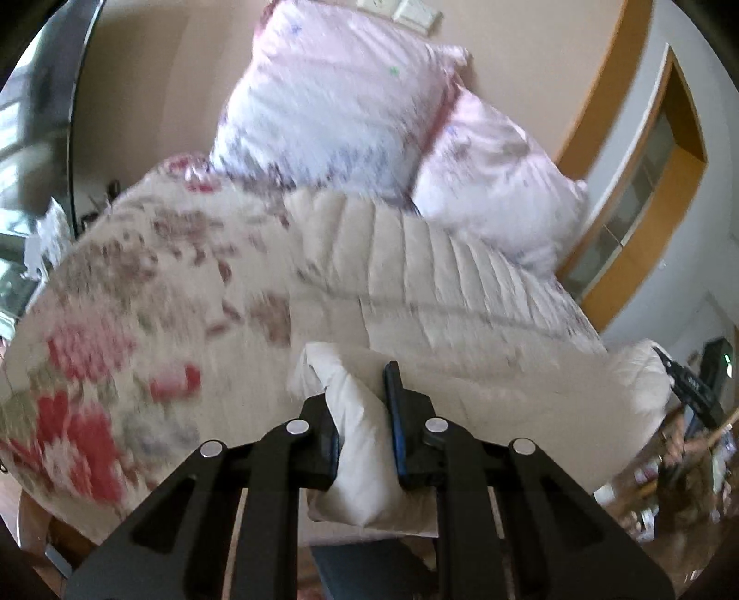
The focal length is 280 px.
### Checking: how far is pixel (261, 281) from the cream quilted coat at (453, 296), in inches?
9.0

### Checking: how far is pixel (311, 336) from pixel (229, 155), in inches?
15.3

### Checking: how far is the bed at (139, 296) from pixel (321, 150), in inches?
14.9

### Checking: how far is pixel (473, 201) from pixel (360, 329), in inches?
17.0

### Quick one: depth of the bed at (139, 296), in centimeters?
19.8

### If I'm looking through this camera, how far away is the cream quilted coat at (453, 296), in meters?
0.346

